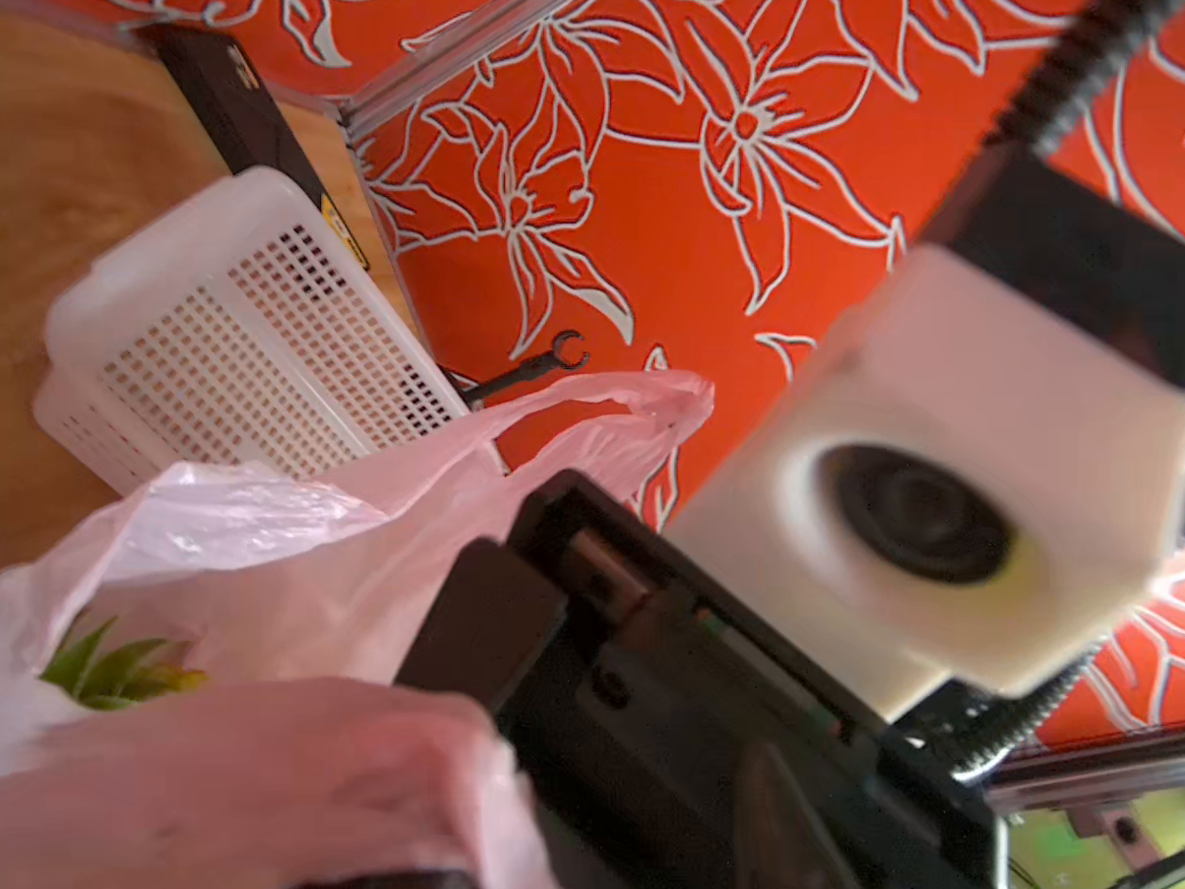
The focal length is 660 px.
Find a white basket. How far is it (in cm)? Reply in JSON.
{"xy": [229, 344], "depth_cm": 56.7}
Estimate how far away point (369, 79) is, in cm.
84.8
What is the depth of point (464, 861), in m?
0.076
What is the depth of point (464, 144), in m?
0.874
